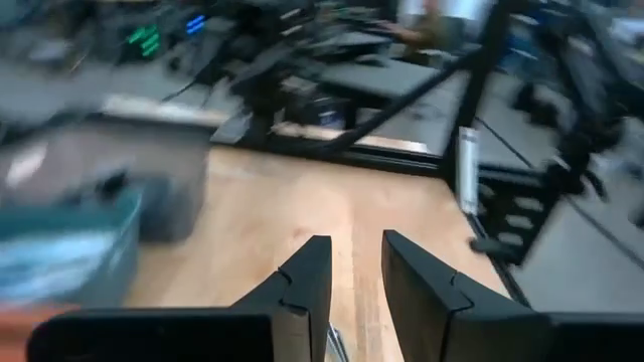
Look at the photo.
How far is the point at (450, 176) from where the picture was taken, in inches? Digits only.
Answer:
24.3
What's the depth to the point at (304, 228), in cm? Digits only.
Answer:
44.9
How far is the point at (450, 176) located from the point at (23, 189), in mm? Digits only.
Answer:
632
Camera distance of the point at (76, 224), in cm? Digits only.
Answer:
31.3
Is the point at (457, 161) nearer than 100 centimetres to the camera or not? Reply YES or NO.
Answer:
YES.
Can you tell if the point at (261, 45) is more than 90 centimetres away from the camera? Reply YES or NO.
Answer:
NO.
